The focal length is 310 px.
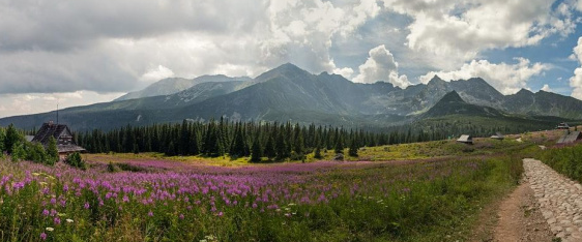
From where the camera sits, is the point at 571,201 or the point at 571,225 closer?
the point at 571,225

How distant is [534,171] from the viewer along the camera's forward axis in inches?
877

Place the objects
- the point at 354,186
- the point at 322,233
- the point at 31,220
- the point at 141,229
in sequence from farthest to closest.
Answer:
the point at 354,186
the point at 322,233
the point at 141,229
the point at 31,220

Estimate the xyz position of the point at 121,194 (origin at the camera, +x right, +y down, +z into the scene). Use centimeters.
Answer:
(-443, 195, 817)

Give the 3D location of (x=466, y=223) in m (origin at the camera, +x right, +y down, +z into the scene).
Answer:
(6.02, 3.54, 10.56)

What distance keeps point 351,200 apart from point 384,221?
166cm

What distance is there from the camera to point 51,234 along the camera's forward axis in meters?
5.37

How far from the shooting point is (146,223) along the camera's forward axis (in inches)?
281

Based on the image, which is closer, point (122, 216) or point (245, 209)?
point (122, 216)

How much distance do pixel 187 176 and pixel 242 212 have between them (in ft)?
20.4

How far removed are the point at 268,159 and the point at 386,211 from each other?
6391 centimetres

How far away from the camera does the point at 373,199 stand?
11.5 metres

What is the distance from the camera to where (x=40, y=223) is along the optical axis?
5.55 meters

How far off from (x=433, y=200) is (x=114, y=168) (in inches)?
919

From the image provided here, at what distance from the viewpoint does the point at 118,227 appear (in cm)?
649

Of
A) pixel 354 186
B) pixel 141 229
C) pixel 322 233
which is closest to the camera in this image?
pixel 141 229

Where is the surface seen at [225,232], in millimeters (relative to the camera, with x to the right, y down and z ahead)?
(-1588, 2700, 7511)

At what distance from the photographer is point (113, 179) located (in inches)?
407

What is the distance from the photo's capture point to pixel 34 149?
75.0 ft

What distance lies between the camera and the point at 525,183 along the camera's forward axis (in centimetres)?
1821

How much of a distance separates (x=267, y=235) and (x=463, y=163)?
24.9m

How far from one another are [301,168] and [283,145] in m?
36.3

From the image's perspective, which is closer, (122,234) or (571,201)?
(122,234)
